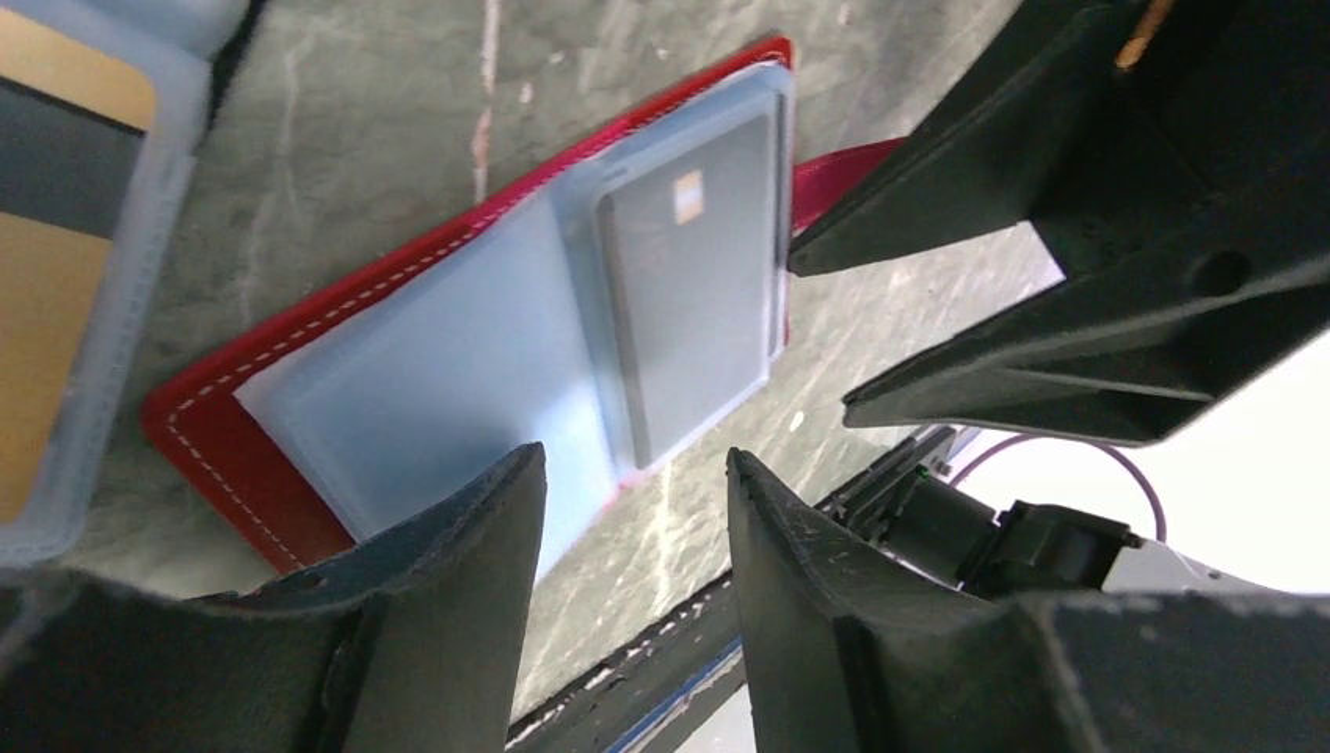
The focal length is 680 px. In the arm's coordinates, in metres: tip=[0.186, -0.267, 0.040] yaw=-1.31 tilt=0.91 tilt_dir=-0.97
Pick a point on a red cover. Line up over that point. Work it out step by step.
Red cover: at (201, 427)
Spot straight below the gripper: (574, 424)
Gap right in the image: about -0.065 m
Gap up in the image: about 0.035 m
Image right, in the arm's axes = (cos(yaw), sin(yaw)) = (cos(-1.31), sin(-1.31)) = (0.258, -0.966)
Image up, in the arm's axes = (-sin(yaw), cos(yaw)) = (0.966, 0.258)
Move = gap right * image right + gap up * image up = -0.065 * (0.258, -0.966) + 0.035 * (0.966, 0.258) = (0.017, 0.072) m
Target = tip + move = (0.186, -0.267) + (0.017, 0.072) = (0.203, -0.195) m
Distance to move = sqrt(0.017^2 + 0.072^2) = 0.074 m
Lined up before moving (within 0.02 m)? 0.074 >= 0.02, so no
